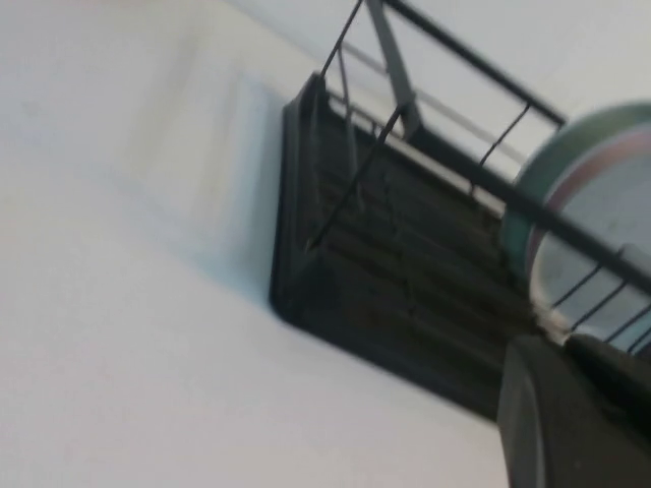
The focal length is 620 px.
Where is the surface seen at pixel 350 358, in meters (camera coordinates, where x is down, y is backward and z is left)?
(0.061, -0.347, -0.013)

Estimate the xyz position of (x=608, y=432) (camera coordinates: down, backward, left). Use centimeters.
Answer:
(2.5, -8.4, -3.8)

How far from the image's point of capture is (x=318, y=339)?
35.2 cm

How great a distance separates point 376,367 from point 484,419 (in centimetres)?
6.7

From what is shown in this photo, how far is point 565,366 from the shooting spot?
103mm

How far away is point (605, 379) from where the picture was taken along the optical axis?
98mm

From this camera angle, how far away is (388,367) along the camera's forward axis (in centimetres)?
35.0

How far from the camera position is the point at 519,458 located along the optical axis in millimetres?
104

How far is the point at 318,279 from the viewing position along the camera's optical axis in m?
0.345

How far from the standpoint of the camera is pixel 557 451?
0.262 ft

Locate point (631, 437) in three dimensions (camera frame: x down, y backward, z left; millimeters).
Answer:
(25, -84, -41)

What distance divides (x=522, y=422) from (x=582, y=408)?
1.4cm

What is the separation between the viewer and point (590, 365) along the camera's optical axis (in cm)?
10.3

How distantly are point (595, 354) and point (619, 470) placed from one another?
3.5cm

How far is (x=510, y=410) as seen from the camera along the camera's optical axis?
112 millimetres
